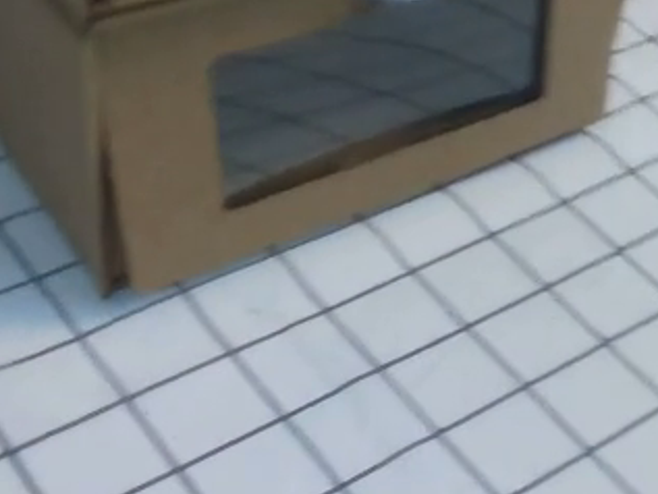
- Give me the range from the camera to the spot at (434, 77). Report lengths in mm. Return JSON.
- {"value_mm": 555}
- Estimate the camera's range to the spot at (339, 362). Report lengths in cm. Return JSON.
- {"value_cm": 52.6}
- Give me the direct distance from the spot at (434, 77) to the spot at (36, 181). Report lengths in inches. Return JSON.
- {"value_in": 7.1}
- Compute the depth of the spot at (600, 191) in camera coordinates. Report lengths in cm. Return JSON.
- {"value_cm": 60.7}
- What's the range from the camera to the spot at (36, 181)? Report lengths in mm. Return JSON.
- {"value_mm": 573}
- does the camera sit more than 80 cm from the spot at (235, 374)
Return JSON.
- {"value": false}
